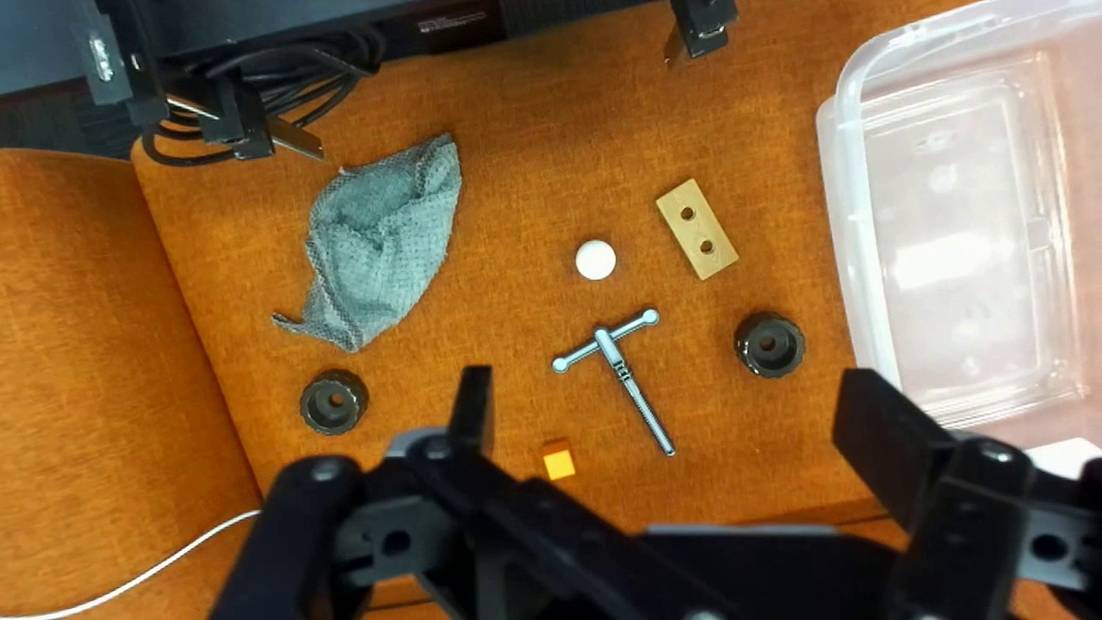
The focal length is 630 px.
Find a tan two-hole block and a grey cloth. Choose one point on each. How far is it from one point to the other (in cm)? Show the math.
Tan two-hole block: pixel (697, 229), depth ≈ 56.2 cm
Grey cloth: pixel (383, 238), depth ≈ 56.7 cm
Difference in the image plane ≈ 28.1 cm
Depth difference = 56.7 − 56.2 = 0.5 cm
Distance = √(difference in the image plane² + depth difference²) = √(28.1² + 0.5²) = 28.1 cm
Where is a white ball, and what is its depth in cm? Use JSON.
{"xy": [596, 258], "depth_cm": 56.2}
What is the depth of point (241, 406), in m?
0.636
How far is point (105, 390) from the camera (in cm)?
55.1
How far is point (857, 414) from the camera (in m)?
0.151
